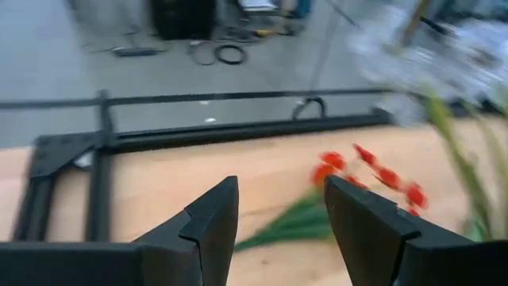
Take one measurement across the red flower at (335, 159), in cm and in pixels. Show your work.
Physical size ≈ 3.5 cm
Endpoints: (323, 153), (345, 164)
Size in the image = √((345 - 323)² + (164 - 153)²) = 25 px
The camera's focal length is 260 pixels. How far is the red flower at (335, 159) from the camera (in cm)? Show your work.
Distance from the camera = focal length · physical size / size in the image = 260 · 3.5 / 25 = 36.4 cm
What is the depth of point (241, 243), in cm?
27.8
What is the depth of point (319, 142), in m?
0.413
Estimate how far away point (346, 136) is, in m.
0.436
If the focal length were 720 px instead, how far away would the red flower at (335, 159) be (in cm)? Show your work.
Distance from the camera = focal length · physical size / size in the image = 720 · 3.5 / 25 = 100.8 cm
